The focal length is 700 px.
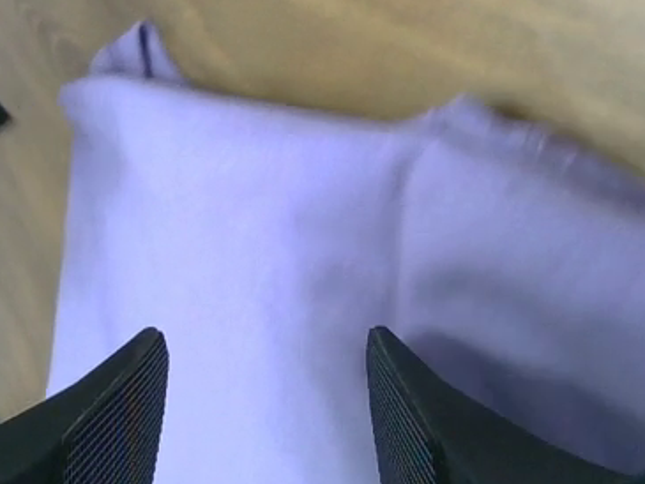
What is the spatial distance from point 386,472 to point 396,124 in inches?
3.38

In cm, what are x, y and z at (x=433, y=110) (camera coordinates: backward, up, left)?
(-15.8, 2.9, -2.5)

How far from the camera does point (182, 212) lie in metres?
0.224

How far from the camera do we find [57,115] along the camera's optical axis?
37.2cm

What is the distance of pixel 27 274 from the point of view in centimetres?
45.6

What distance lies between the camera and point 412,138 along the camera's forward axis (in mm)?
147

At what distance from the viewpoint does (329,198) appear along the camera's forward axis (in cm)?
16.8

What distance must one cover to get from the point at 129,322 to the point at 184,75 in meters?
0.094

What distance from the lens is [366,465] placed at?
15.9 cm

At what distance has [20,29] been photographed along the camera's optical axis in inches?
16.26

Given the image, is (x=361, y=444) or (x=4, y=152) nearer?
(x=361, y=444)

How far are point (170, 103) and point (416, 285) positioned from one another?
0.124 metres

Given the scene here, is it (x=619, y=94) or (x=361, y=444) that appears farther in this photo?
(x=361, y=444)

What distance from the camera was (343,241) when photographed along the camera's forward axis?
0.165m

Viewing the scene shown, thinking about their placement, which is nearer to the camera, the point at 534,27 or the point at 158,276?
the point at 534,27

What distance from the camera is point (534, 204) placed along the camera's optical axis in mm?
121

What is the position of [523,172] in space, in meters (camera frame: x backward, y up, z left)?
(-0.124, 0.012, -0.035)

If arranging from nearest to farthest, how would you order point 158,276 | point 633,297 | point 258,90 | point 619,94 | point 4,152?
1. point 633,297
2. point 619,94
3. point 258,90
4. point 158,276
5. point 4,152

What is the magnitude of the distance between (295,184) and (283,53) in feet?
0.163

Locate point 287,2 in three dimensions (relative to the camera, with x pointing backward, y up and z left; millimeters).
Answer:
(-202, 69, 10)

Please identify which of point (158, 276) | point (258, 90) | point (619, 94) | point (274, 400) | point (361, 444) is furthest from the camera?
point (158, 276)

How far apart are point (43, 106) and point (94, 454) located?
0.340 meters

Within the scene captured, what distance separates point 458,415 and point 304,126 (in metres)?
0.103
